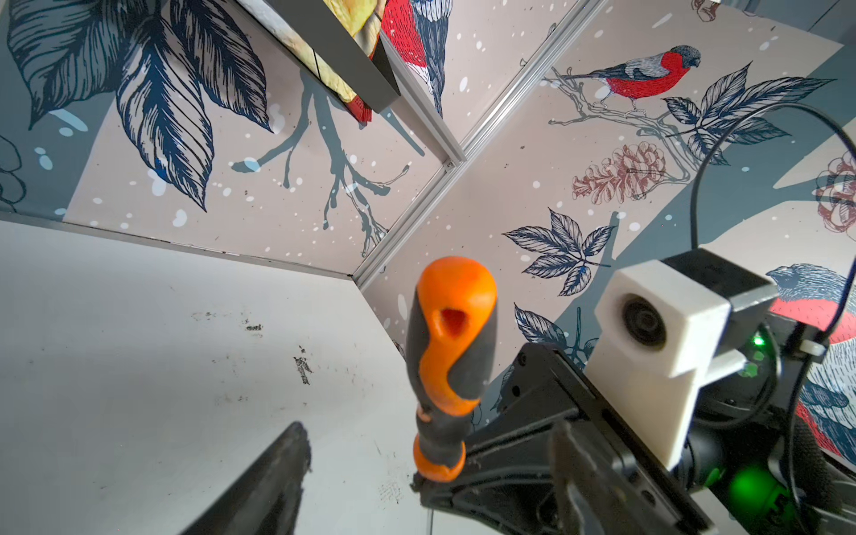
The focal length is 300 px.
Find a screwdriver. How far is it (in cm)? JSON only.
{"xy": [450, 344], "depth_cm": 7.3}
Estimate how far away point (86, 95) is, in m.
0.329
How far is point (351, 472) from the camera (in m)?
0.396
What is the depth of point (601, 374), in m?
0.154
